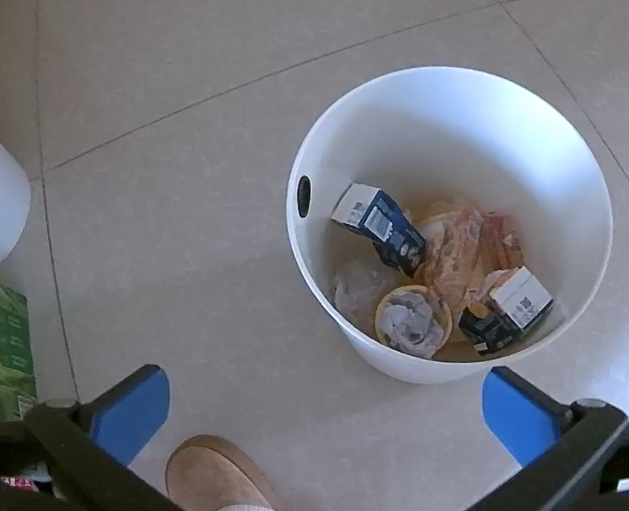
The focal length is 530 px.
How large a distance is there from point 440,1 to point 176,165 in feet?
1.549

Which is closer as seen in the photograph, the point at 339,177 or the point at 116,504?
the point at 116,504

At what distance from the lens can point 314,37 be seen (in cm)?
73.6

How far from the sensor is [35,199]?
692 millimetres

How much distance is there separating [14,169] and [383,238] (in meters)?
0.542

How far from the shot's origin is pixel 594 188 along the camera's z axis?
0.364 metres

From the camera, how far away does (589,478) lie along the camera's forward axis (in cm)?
6.9

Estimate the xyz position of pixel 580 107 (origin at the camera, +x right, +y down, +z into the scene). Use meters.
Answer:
(0.373, -0.206, 0.653)

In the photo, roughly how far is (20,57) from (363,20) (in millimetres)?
612

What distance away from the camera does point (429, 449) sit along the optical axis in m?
0.532

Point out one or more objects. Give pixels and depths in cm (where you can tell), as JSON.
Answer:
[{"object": "orange snack wrapper", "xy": [464, 246], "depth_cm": 51.7}, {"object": "white round bin", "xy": [447, 104], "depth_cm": 41.3}, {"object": "clear plastic bag", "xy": [358, 289]}]

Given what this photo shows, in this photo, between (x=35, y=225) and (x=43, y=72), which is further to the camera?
(x=43, y=72)

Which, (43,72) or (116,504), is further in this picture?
(43,72)

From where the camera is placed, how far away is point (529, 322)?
1.381 ft

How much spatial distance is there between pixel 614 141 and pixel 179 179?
1.943 feet

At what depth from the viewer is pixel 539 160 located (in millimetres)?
410

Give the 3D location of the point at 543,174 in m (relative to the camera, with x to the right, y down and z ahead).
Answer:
(0.195, -0.068, 0.418)

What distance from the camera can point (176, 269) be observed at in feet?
2.074
